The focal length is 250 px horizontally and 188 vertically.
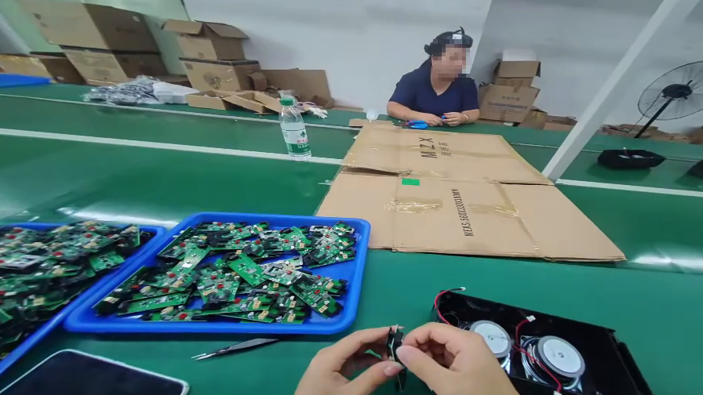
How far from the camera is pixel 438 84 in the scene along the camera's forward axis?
1278 millimetres

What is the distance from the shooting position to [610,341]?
9.28 inches

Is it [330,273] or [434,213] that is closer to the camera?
[330,273]

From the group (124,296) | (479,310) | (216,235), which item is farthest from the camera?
(216,235)

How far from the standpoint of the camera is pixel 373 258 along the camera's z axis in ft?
1.485

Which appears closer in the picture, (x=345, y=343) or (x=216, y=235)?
(x=345, y=343)

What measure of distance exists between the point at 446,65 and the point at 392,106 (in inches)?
15.29

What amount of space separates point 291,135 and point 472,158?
59.7cm

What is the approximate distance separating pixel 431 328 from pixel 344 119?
1266mm

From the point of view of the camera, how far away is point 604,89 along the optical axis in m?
0.469

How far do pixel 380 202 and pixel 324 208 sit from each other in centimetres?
12.6

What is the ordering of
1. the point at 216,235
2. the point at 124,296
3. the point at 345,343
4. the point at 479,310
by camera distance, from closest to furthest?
the point at 345,343 → the point at 479,310 → the point at 124,296 → the point at 216,235

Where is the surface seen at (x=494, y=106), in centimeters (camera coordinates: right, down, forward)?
(159.4, -137.1, 249.1)

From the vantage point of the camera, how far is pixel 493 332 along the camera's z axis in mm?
272

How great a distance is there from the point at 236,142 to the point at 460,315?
172.5 centimetres

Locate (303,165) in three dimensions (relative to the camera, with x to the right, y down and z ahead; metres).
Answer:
(-0.146, -0.140, 0.880)

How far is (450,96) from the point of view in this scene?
4.468 feet

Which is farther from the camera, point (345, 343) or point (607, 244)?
point (607, 244)

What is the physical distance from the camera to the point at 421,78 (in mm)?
1289

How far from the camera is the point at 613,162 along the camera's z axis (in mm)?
827

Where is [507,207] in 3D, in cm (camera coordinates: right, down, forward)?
(39.0, 3.5, 55.6)

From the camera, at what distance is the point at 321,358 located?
0.223m

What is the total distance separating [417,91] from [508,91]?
68.21 inches
